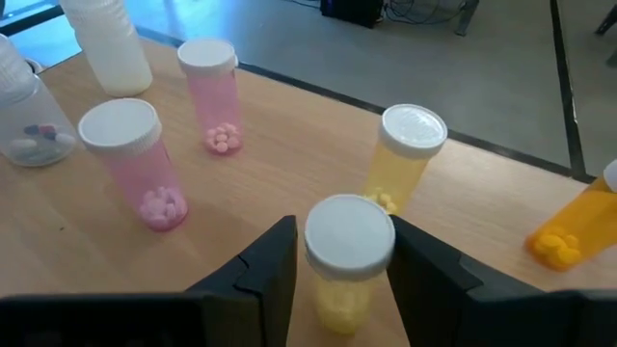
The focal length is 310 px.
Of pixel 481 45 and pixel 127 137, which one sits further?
pixel 481 45

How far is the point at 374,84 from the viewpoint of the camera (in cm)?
200.9

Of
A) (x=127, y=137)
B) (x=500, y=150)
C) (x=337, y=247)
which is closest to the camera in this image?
(x=337, y=247)

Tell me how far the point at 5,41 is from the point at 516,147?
2064 millimetres

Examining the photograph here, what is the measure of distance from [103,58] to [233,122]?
3.69 inches

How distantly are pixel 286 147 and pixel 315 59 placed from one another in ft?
6.833

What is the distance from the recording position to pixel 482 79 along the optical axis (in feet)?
7.161

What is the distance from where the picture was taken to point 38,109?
0.505 feet

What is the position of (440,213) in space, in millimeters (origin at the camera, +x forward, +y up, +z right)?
(173, -22, 70)

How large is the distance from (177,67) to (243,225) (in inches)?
6.02

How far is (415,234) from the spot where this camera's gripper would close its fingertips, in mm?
28

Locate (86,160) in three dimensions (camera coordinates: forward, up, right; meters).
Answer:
(0.178, 0.008, -0.131)

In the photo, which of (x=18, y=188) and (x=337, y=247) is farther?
(x=18, y=188)

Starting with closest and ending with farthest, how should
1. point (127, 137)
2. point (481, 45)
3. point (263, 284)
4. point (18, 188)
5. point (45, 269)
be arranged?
1. point (263, 284)
2. point (127, 137)
3. point (45, 269)
4. point (18, 188)
5. point (481, 45)

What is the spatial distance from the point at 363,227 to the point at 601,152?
2378 millimetres

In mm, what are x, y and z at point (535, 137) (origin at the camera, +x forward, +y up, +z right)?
(1830, 219, 1307)

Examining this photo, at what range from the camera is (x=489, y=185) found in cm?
18.9

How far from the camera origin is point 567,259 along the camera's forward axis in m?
0.151

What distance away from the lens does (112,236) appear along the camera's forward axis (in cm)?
14.9

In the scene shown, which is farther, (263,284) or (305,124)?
(305,124)

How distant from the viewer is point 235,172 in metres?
0.180

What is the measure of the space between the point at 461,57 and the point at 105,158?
8.854 ft

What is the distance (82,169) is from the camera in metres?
0.174

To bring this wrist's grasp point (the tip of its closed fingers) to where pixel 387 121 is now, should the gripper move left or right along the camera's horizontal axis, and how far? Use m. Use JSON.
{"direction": "right", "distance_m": 0.018}

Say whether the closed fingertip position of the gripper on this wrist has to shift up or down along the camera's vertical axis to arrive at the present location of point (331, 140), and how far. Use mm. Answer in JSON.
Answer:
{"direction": "up", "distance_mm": 41}

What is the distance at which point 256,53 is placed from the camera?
2122 mm

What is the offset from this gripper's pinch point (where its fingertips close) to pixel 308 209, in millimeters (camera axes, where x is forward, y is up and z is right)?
(59, 0, -14)
